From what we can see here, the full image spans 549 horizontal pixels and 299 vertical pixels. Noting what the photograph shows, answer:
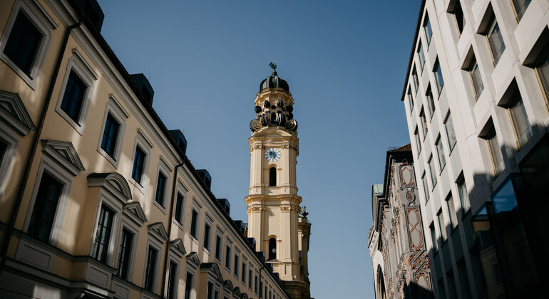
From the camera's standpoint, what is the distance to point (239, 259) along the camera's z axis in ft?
104

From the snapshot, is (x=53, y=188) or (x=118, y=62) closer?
(x=53, y=188)

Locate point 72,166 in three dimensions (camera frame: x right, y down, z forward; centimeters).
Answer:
(-594, 49, 1276)

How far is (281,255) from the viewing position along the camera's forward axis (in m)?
58.3

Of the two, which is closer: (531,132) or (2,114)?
(2,114)

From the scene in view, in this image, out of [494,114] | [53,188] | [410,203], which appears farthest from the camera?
[410,203]

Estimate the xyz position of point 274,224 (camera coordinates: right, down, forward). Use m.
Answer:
(0.05, 10.46, 60.41)

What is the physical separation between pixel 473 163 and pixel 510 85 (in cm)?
401

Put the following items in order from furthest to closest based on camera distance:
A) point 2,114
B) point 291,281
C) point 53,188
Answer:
1. point 291,281
2. point 53,188
3. point 2,114

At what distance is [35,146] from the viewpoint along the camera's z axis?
11.2 metres

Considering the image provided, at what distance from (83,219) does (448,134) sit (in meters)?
16.0

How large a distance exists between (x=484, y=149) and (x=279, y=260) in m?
44.7

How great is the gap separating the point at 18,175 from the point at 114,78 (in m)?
6.12

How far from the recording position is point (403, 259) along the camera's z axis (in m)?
30.9

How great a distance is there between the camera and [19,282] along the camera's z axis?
34.4ft

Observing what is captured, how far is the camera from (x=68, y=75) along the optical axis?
1296 centimetres

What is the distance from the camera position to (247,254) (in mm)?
33875

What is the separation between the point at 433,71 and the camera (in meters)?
22.2

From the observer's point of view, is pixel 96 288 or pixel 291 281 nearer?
pixel 96 288

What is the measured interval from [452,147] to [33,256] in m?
17.0

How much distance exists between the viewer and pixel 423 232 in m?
28.4

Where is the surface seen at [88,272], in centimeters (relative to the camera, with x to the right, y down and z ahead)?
(-545, 361, 1273)

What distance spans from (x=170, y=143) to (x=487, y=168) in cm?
1380
